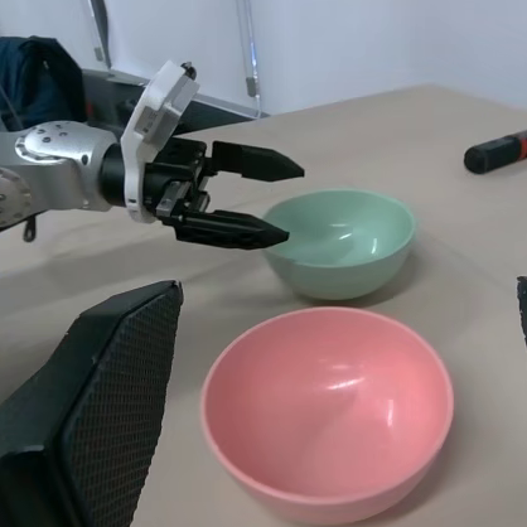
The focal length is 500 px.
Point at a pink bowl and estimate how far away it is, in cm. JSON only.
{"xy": [333, 407], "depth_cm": 30.3}
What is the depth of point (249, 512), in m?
0.252
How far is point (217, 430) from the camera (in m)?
0.252
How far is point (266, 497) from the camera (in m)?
0.219
